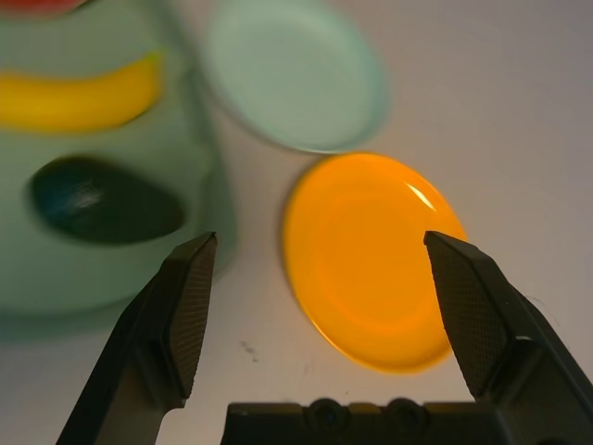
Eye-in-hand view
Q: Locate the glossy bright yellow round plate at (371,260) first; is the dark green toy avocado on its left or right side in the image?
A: left
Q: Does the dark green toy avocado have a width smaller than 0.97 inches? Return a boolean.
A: false
